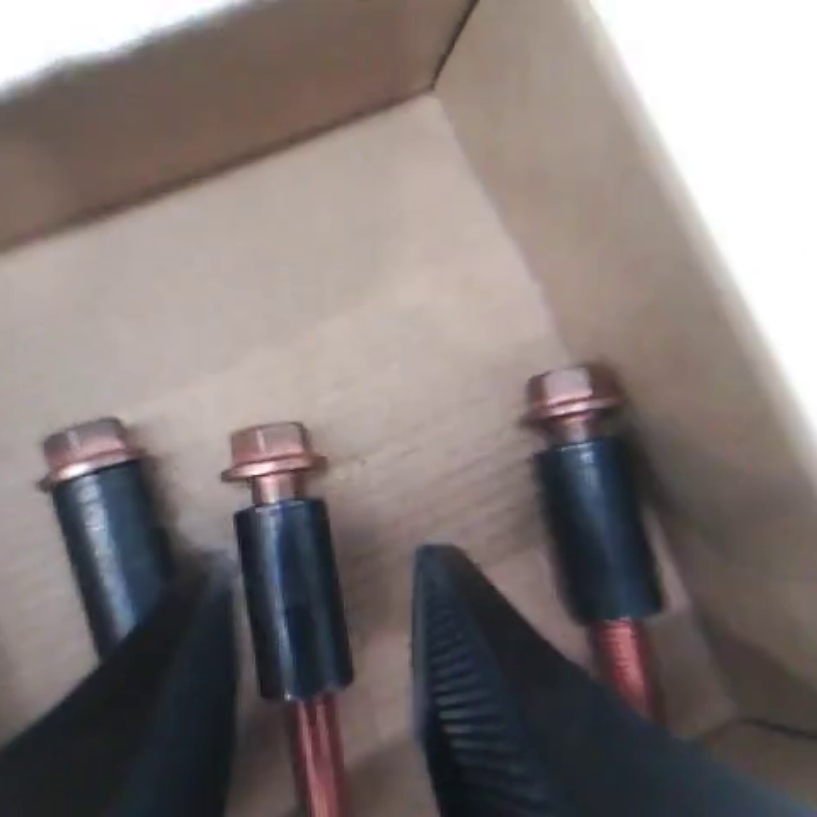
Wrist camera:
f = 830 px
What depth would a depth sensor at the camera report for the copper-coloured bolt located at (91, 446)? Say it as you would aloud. Fourteen centimetres.
